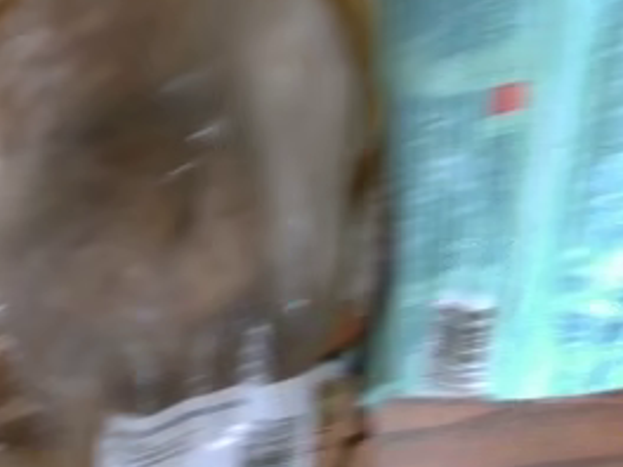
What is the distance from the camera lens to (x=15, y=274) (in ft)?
0.468

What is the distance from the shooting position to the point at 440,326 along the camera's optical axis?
0.166 metres

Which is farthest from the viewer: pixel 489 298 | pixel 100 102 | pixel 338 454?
pixel 338 454

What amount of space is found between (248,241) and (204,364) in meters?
0.029

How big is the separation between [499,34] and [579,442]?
0.120 metres

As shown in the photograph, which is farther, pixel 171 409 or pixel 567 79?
pixel 171 409

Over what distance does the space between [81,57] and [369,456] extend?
12.8 cm

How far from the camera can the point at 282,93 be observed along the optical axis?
0.478 ft

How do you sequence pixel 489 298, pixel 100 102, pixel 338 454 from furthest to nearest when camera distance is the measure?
pixel 338 454
pixel 489 298
pixel 100 102

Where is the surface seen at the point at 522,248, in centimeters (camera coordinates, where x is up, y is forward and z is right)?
(-0.3, 15.5, 4.2)

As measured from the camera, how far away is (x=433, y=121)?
14.1 centimetres

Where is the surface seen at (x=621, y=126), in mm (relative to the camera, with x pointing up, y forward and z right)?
(19, 140, 56)

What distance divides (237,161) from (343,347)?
0.052m

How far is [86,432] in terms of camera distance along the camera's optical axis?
16.3cm

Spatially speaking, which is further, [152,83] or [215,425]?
[215,425]

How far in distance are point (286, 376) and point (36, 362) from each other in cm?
5.3

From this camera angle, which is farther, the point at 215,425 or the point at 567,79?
the point at 215,425

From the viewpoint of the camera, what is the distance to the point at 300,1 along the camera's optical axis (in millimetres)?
141

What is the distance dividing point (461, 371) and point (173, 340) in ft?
0.213

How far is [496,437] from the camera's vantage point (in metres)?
0.203

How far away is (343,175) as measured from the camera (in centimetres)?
15.4

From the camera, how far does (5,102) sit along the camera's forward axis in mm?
133

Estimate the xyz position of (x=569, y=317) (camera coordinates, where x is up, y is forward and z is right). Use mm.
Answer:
(-18, 161, 54)
